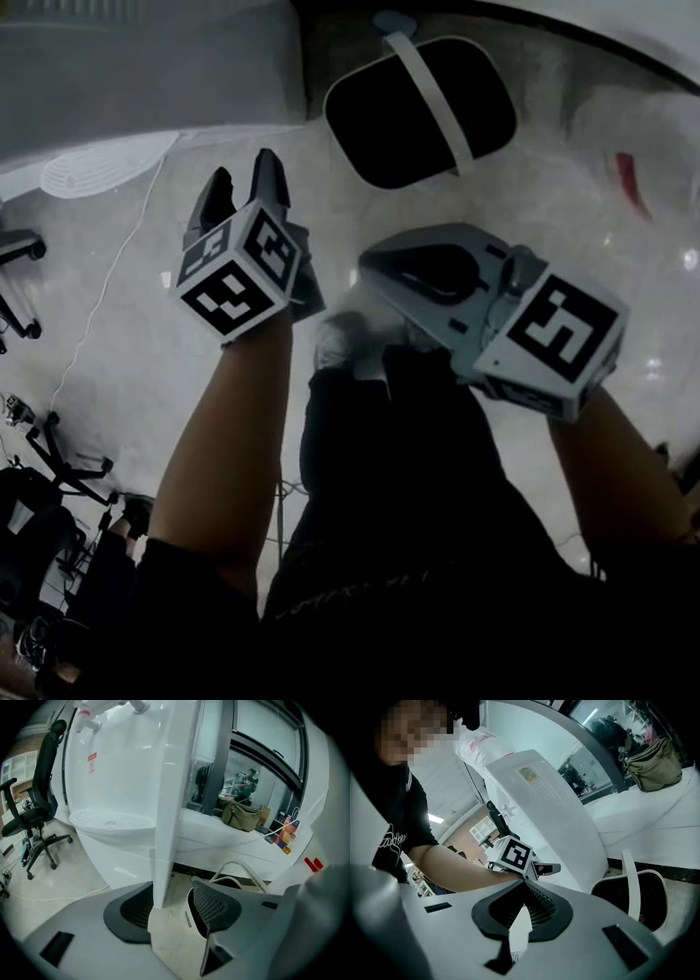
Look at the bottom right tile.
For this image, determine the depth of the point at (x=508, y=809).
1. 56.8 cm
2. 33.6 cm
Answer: 2
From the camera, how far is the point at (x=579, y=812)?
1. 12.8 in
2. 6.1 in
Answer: 1
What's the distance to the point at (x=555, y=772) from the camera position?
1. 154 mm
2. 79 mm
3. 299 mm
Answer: 3
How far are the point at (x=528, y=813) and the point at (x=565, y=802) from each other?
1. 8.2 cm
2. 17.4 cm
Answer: 2
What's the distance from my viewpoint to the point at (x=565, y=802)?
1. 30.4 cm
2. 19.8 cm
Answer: 1
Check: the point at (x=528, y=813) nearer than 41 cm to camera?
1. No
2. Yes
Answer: 2
